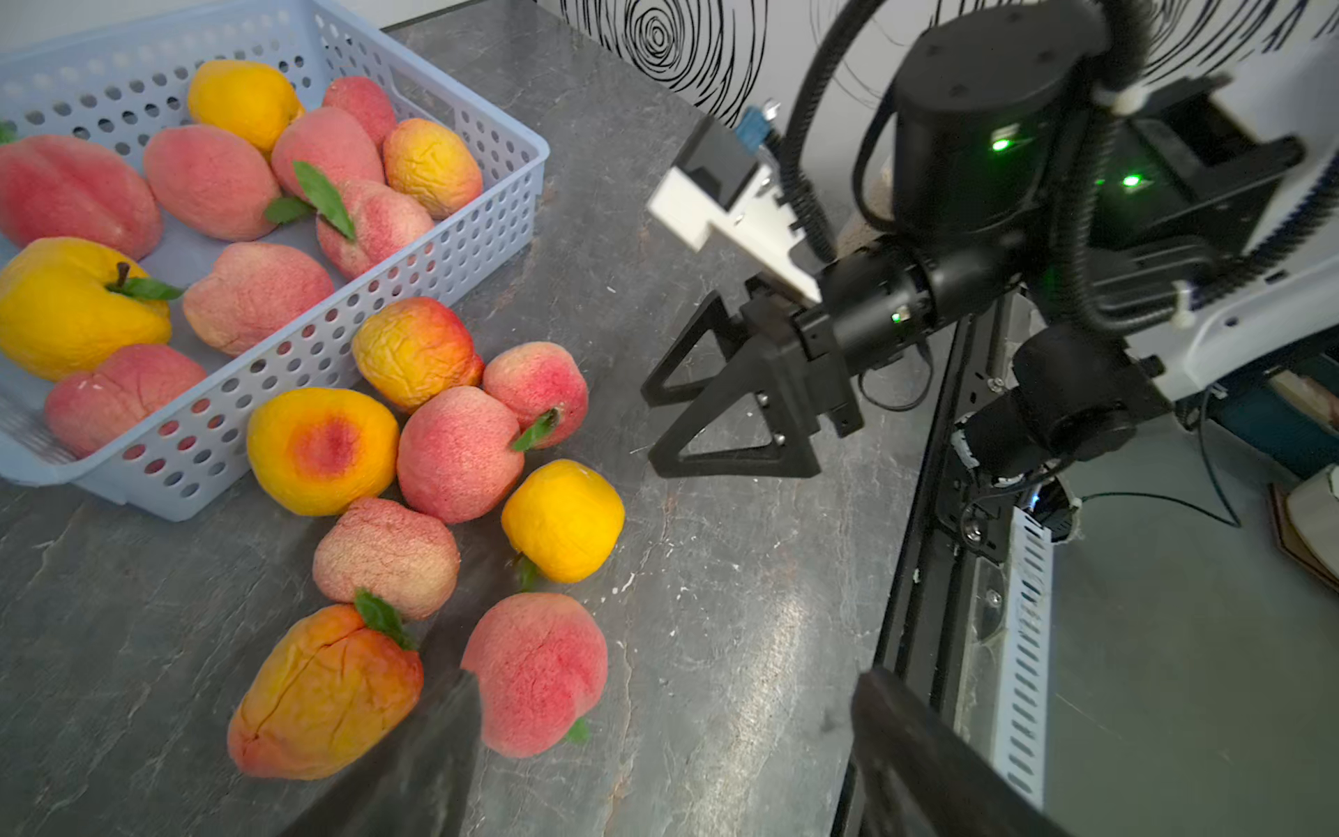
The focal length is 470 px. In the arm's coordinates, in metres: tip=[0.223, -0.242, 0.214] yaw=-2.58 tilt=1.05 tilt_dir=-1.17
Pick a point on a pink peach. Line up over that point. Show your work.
Pink peach: at (123, 393)
Where the gripper would land: (579, 716)
Error right in the image ~ -0.238 m
Error up in the image ~ 0.129 m
Image right, in the arm's axes = (cos(yaw), sin(yaw)) = (cos(-2.58), sin(-2.58)) = (-0.846, -0.533)
Image up, in the arm's axes = (-sin(yaw), cos(yaw)) = (0.533, -0.846)
Move = error right * image right + error up * image up = -0.238 * (-0.846, -0.533) + 0.129 * (0.533, -0.846) = (0.270, 0.018) m
Target = tip + move = (0.223, -0.242) + (0.270, 0.018) = (0.493, -0.224) m
Length of the move = sqrt(0.270**2 + 0.018**2) = 0.271 m
Lined up already (within 0.02 m)? 0.271 >= 0.02, so no
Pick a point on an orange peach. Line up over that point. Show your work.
Orange peach: at (262, 283)
Where the gripper would land: (579, 716)
Error right in the image ~ -0.204 m
Error up in the image ~ 0.204 m
Image right, in the arm's axes = (cos(yaw), sin(yaw)) = (cos(-2.58), sin(-2.58)) = (-0.846, -0.533)
Image up, in the arm's axes = (-sin(yaw), cos(yaw)) = (0.533, -0.846)
Move = error right * image right + error up * image up = -0.204 * (-0.846, -0.533) + 0.204 * (0.533, -0.846) = (0.281, -0.064) m
Target = tip + move = (0.223, -0.242) + (0.281, -0.064) = (0.504, -0.306) m
Length of the move = sqrt(0.281**2 + (-0.064)**2) = 0.288 m
Lined up already (within 0.02 m)? 0.288 >= 0.02, so no
